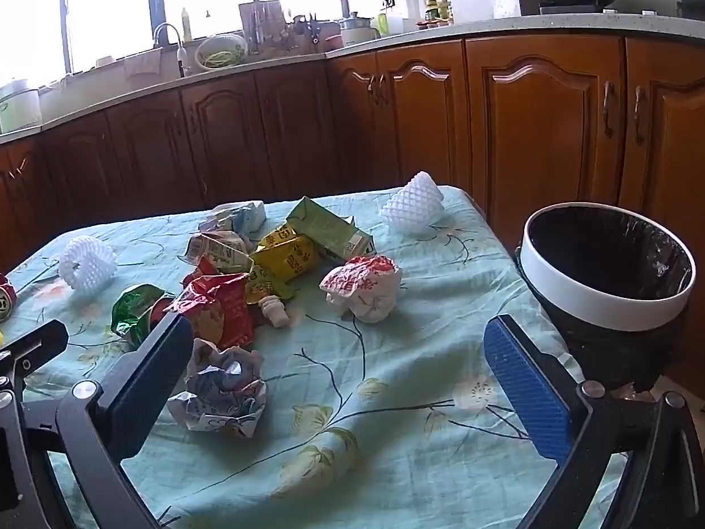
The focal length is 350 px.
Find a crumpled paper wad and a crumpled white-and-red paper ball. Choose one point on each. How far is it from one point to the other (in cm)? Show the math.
Crumpled paper wad: at (222, 389), depth ≈ 18.4 cm
Crumpled white-and-red paper ball: at (364, 288), depth ≈ 25.7 cm
Difference in the image plane ≈ 10.4 cm
Depth difference = 25.7 − 18.4 = 7.3 cm
Total distance = √(difference in the image plane² + depth difference²) = √(10.4² + 7.3²) = 12.7 cm
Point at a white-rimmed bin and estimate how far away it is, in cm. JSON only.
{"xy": [609, 272], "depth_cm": 33.2}
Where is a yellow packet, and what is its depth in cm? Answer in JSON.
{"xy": [284, 258], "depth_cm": 34.0}
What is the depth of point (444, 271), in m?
0.325
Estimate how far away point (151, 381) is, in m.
0.078
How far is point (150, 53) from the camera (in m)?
1.647
